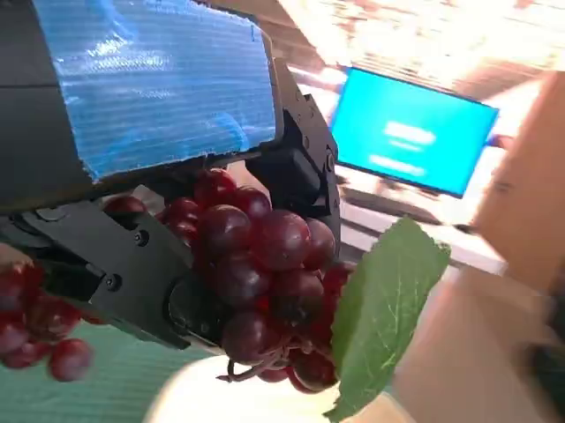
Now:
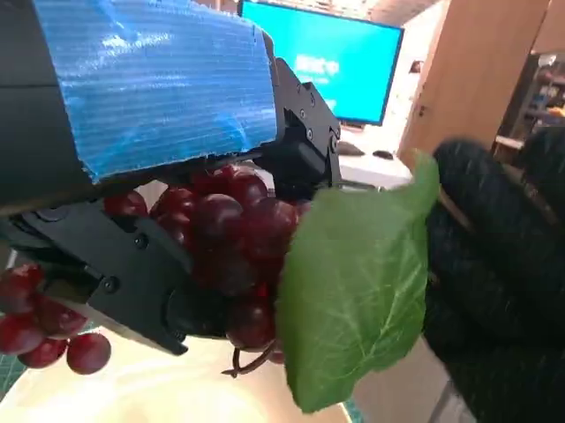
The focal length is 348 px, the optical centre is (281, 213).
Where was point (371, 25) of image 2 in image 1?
[467, 102]
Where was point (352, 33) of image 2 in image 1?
[447, 107]
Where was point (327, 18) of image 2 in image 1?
[424, 90]
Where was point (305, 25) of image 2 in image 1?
[401, 95]
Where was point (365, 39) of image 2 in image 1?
[460, 114]
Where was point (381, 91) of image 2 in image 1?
[469, 165]
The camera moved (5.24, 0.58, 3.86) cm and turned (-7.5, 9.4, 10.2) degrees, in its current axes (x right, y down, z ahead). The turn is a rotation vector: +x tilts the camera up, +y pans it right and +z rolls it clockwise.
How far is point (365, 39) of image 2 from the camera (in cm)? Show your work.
Same point in image 1: (460, 114)
Lens distortion: small
Without the rotation = (460, 114) rotated by (7.5, -9.4, -10.2) degrees = (377, 46)
Disparity in x = 377 - 365 = 12 px
Pixels from centre = 377 - 281 = 96 px
Depth = (focal length · move right - pixels from centre · move ahead) / disparity = (348 · 5.24 - 96 · 3.86) / 12 = (1823.52 - 370.56) / 12 = 1452.96 / 12 = 121.1 cm
